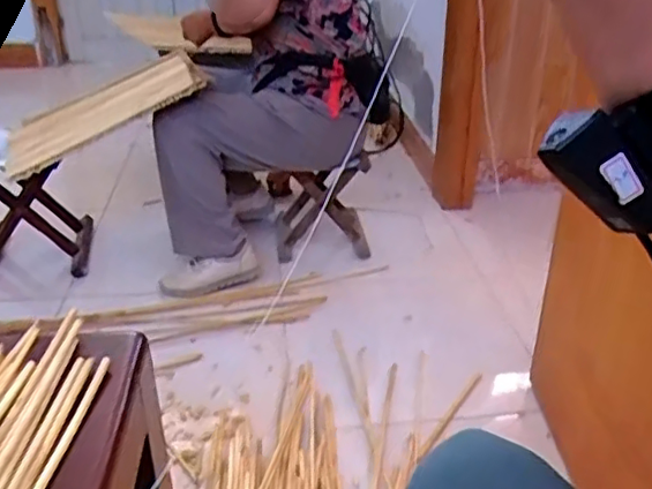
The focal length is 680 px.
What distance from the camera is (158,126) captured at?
1.614m

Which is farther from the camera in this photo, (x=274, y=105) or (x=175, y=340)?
(x=274, y=105)

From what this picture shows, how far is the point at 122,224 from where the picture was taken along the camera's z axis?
2.393 meters

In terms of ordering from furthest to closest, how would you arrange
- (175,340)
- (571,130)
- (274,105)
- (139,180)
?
(139,180)
(274,105)
(175,340)
(571,130)

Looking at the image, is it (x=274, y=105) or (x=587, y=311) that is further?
(x=274, y=105)

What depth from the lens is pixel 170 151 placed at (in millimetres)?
1620

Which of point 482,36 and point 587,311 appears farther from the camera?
point 482,36

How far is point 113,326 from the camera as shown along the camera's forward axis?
1.498m

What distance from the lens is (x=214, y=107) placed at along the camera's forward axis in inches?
61.06

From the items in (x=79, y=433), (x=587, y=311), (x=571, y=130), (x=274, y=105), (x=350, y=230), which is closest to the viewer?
(x=571, y=130)

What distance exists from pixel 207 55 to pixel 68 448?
182.1 cm

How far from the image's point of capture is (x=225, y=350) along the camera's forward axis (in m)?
1.445

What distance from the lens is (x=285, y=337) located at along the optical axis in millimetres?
1499

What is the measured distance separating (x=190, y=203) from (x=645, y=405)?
43.64 inches

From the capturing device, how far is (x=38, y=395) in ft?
1.933

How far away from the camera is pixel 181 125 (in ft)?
5.165

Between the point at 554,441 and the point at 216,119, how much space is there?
0.988m

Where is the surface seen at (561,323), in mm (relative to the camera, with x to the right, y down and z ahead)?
(402, 135, 1144)

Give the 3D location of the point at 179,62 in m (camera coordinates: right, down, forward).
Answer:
(-0.336, -0.417, 1.566)

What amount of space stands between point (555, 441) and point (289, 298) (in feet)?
2.355

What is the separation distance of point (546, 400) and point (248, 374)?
58.3 cm

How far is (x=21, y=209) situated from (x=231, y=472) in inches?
39.58

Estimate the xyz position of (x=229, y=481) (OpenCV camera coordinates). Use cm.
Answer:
(-15.5, 37.9, 108.9)
